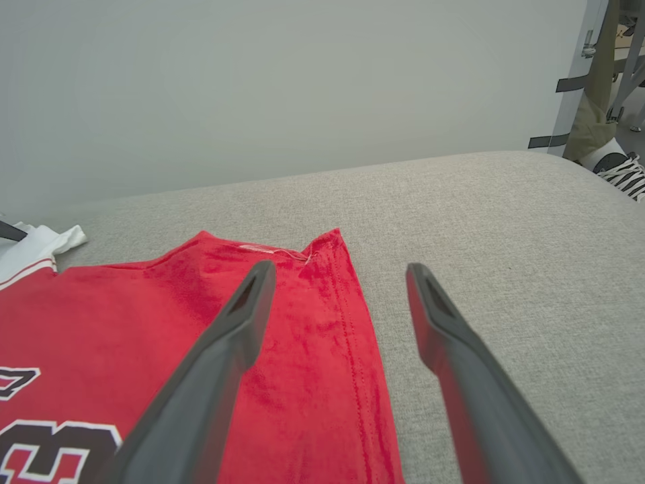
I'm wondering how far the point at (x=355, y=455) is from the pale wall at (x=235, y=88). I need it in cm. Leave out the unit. 54.5
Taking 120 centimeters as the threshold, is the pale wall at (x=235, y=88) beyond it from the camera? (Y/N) N
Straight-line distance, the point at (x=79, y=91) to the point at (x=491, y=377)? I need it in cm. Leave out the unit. 72.8
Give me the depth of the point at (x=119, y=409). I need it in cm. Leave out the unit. 18.4
